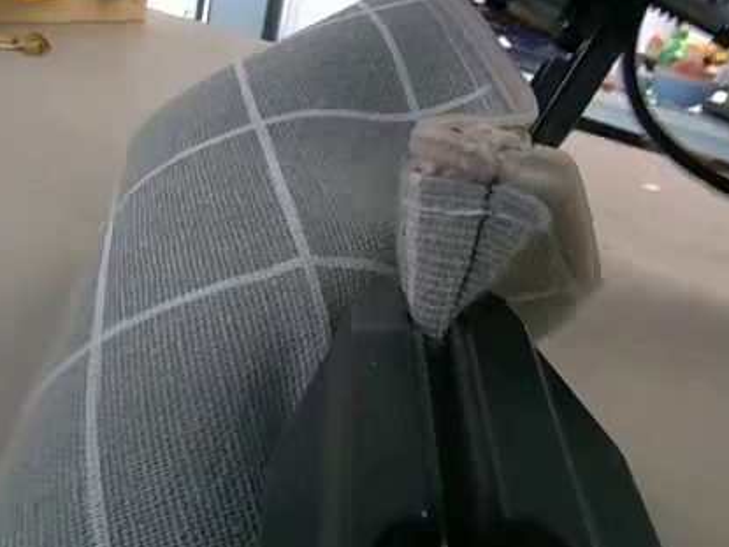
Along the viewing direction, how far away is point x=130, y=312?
10.8 centimetres
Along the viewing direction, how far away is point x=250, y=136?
13.3 centimetres
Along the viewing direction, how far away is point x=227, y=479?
8.4 centimetres
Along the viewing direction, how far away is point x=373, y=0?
15.7 centimetres
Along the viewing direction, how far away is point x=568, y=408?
6.9 centimetres
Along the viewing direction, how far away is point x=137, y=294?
11.1 centimetres
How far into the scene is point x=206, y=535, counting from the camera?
8.0 centimetres
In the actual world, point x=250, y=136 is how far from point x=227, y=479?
7.1 centimetres
